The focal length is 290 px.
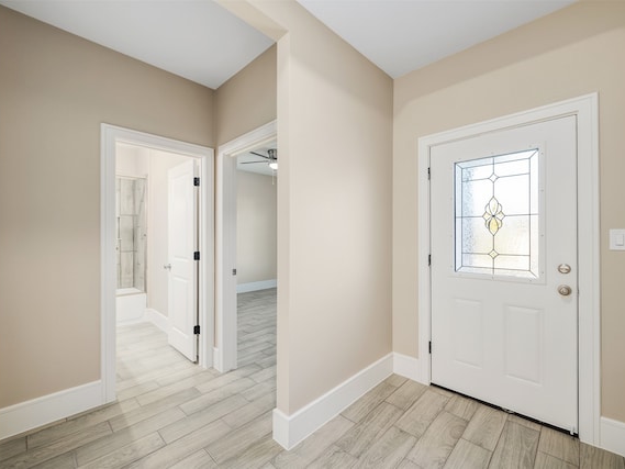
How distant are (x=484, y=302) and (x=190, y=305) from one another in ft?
8.62

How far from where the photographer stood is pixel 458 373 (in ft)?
7.64

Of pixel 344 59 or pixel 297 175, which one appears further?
pixel 344 59

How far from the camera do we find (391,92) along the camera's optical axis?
8.79 ft

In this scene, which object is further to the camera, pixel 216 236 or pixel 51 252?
pixel 216 236

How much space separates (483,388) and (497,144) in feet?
5.94

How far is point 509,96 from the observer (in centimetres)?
208

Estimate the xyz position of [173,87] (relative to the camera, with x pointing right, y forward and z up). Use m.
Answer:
(-1.28, 2.62, 1.34)

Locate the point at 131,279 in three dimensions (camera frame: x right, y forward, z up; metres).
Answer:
(-3.16, 4.98, -0.78)

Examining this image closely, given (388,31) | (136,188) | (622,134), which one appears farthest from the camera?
(136,188)

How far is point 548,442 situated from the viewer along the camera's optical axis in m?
1.81

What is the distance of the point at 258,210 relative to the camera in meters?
6.89

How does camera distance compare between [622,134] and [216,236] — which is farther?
[216,236]

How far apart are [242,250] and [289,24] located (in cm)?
530

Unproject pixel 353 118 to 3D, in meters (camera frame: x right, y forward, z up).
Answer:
(0.31, 2.25, 0.90)

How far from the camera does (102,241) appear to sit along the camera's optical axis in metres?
2.21

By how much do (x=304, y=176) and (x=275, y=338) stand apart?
2448 millimetres

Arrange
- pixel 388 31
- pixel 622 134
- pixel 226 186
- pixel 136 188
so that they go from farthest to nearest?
pixel 136 188
pixel 226 186
pixel 388 31
pixel 622 134

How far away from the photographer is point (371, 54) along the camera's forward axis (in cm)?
234

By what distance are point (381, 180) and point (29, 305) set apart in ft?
9.07

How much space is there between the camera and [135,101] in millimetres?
2389

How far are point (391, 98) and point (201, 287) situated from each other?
100 inches

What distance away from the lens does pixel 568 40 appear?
73.5 inches
